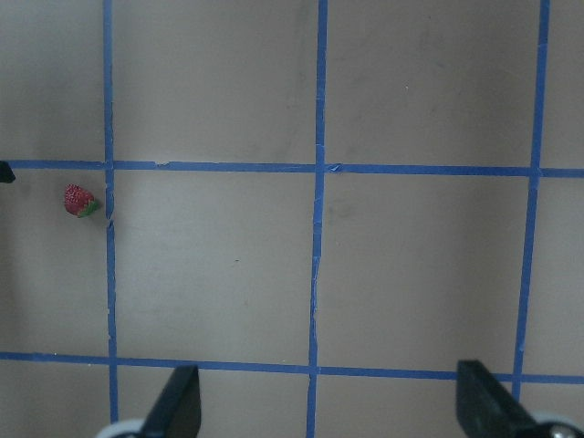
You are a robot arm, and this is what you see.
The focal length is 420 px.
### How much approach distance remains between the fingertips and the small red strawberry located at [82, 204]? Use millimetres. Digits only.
315

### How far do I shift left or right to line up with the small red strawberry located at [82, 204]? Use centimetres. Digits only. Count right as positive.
-25.1

